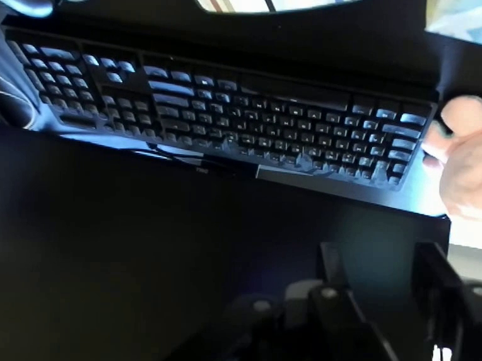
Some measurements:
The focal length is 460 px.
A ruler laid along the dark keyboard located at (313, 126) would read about 39.3 cm.
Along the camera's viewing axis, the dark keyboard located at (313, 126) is 45.2 cm out.
